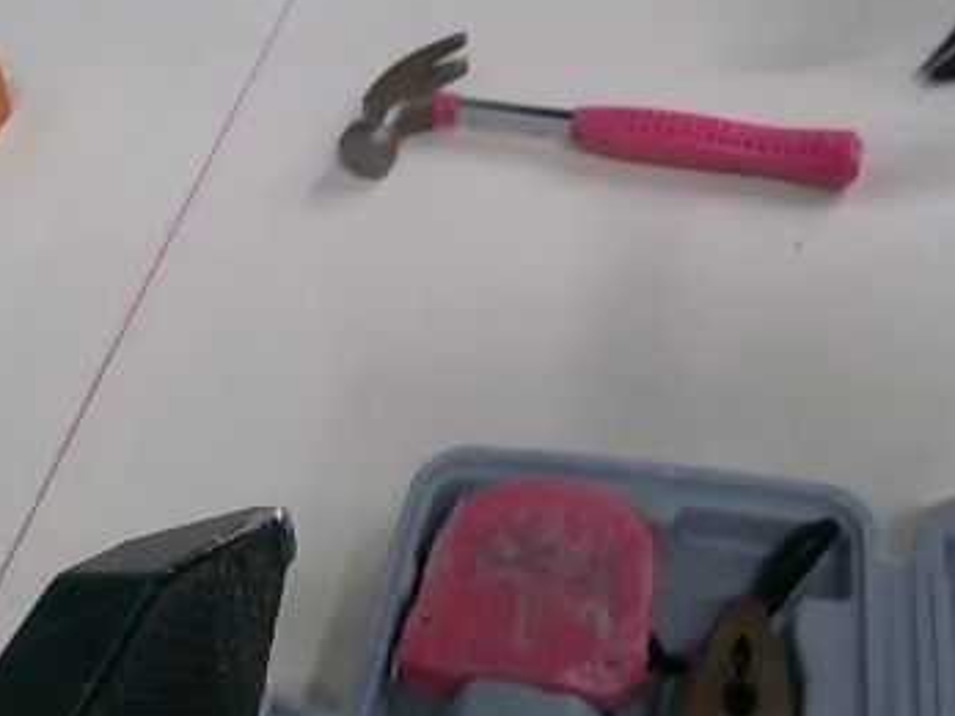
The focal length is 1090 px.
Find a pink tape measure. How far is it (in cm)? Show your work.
Pixel: (527, 585)
Opposite edges: (421, 577), (654, 600)
Apparent size = √((654 − 421)² + (600 − 577)²) = 234 px
Real size ≈ 5.7 cm
Distance from the camera = focal length × real size ÷ apparent size = 1090 × 5.7 ÷ 234 = 26.6 cm
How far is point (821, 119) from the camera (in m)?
0.398
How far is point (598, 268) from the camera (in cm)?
35.5
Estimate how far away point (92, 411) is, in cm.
32.7
